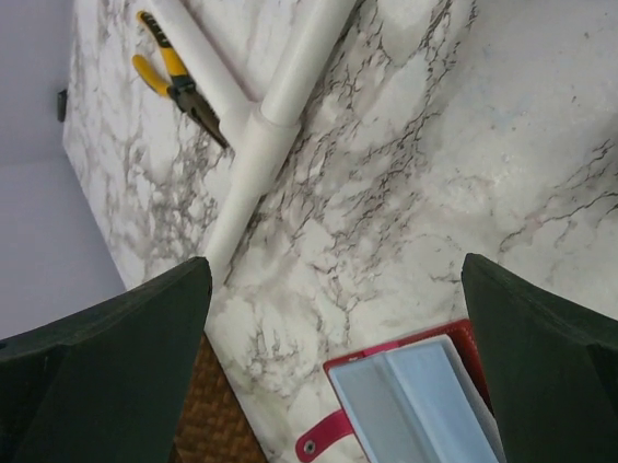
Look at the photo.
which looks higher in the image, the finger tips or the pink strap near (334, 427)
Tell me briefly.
The finger tips are higher in the image.
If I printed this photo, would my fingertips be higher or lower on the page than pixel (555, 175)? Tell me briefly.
The fingertips are lower in the photo.
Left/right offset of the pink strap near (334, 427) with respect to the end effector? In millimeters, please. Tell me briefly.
9 millimeters to the left or so.
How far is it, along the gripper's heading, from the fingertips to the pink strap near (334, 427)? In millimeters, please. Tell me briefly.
Close to 8 millimeters.
